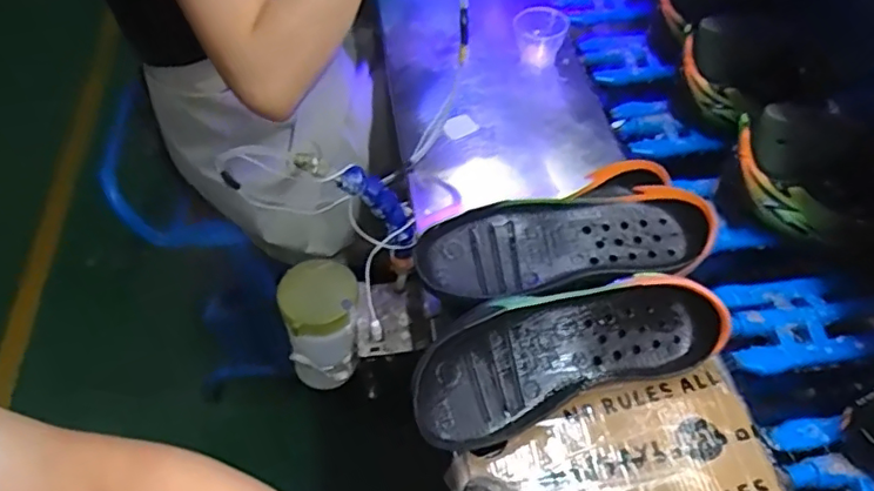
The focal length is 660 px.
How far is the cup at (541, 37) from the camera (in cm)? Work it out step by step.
Edge pixels: (541, 6), (541, 69)
Real size: about 7.6 cm
Size in the image = 69 - 6 = 63 px
Distance = focal length * real size / size in the image = 660 * 7.6 / 63 = 79.6 cm
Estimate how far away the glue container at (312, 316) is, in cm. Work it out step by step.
Edge pixels: (317, 259), (317, 389)
Real size: about 12.7 cm
Size in the image = 389 - 259 = 130 px
Distance = focal length * real size / size in the image = 660 * 12.7 / 130 = 64.5 cm
